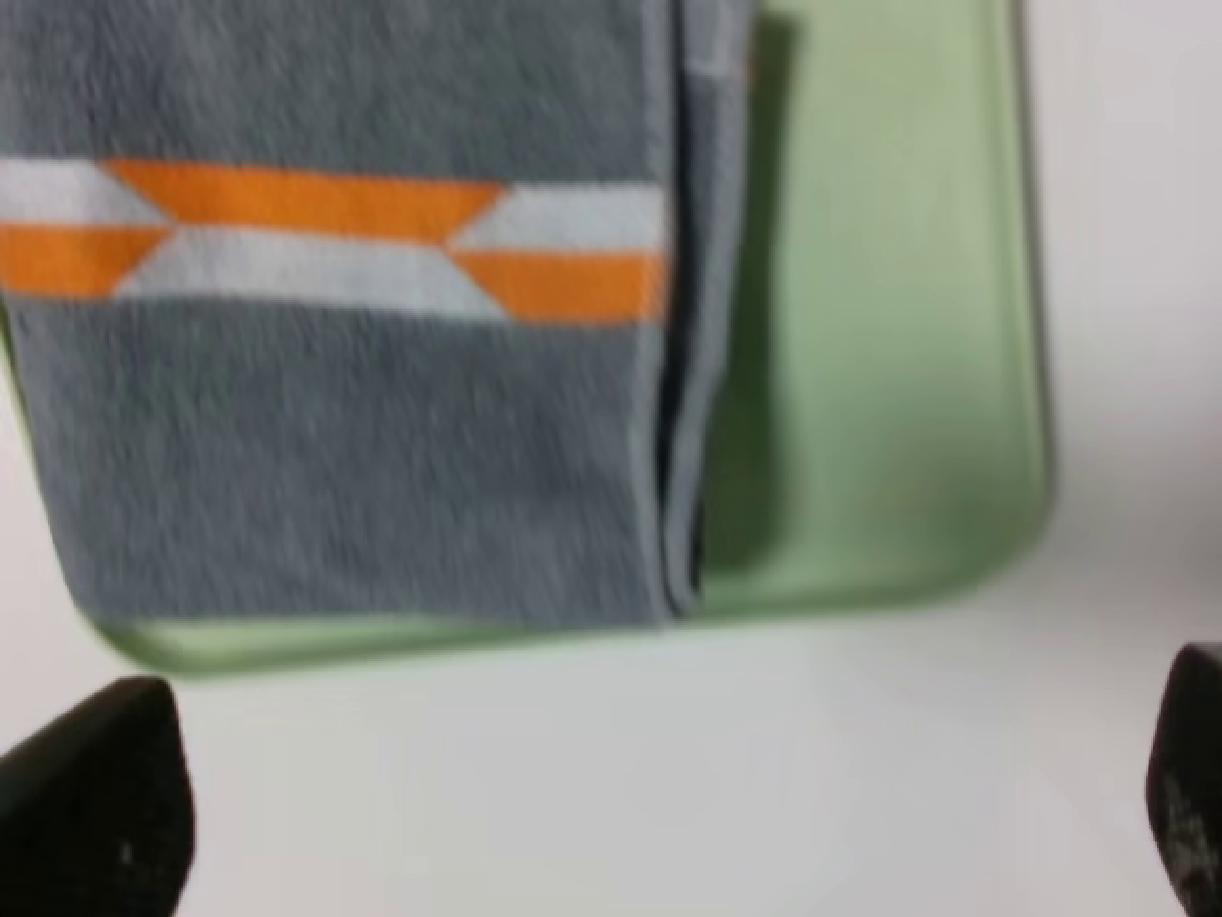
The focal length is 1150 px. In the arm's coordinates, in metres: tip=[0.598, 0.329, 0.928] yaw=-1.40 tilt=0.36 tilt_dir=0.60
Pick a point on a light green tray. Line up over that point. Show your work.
Light green tray: pixel (881, 459)
Spot straight below the gripper: (737, 523)
Offset right in the image ~ 0.035 m
Offset up in the image ~ 0.016 m
Image right, in the arm's axes = (cos(yaw), sin(yaw)) = (cos(-1.40), sin(-1.40)) = (0.170, -0.985)
Image up, in the arm's axes = (-sin(yaw), cos(yaw)) = (0.985, 0.170)
Move = offset right * image right + offset up * image up = 0.035 * (0.170, -0.985) + 0.016 * (0.985, 0.170) = (0.022, -0.032) m
Goal = tip + move = (0.598, 0.329) + (0.022, -0.032) = (0.620, 0.297) m
Distance to move = sqrt(0.022**2 + (-0.032)**2) = 0.039 m
Lined up before moving (within 0.02 m)? 0.039 >= 0.02, so no
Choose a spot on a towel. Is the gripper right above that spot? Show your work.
Towel: pixel (367, 276)
Spot straight below the gripper: (737, 523)
Offset right in the image ~ -0.083 m
Offset up in the image ~ 0.061 m
Image right, in the arm's axes = (cos(yaw), sin(yaw)) = (cos(-1.40), sin(-1.40)) = (0.170, -0.985)
Image up, in the arm's axes = (-sin(yaw), cos(yaw)) = (0.985, 0.170)
Move = offset right * image right + offset up * image up = -0.083 * (0.170, -0.985) + 0.061 * (0.985, 0.170) = (0.046, 0.092) m
Goal = tip + move = (0.598, 0.329) + (0.046, 0.092) = (0.644, 0.421) m
Distance to move = sqrt(0.046**2 + 0.092**2) = 0.103 m
Lined up (within 0.02 m)? 0.103 >= 0.02, so no
